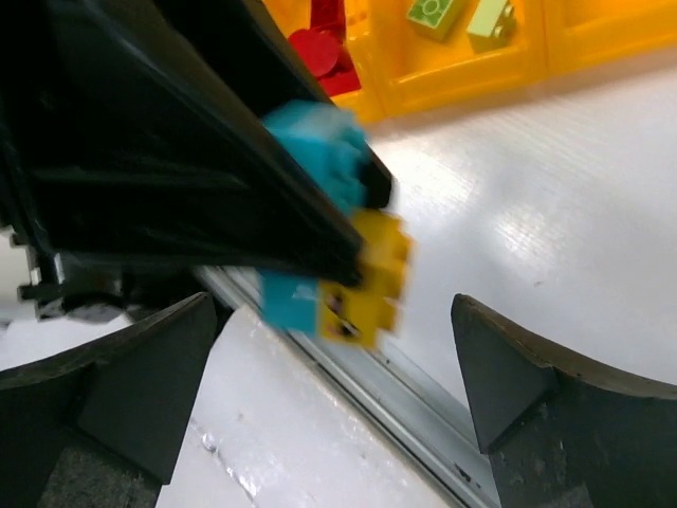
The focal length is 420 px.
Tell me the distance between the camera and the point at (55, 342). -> 0.570 m
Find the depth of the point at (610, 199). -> 0.286 m
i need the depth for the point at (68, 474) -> 0.074 m
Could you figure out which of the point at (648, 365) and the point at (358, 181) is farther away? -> The point at (648, 365)
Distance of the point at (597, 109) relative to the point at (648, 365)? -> 0.179 m
